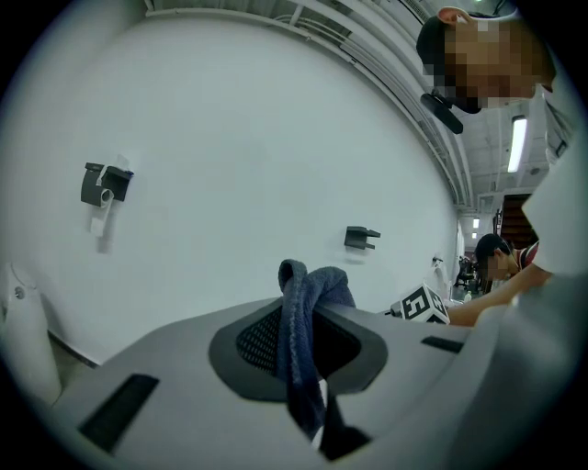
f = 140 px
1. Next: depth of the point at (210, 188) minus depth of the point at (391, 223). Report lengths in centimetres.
-42.7
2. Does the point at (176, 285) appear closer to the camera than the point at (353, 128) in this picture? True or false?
true
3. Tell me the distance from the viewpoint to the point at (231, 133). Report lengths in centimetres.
44.4
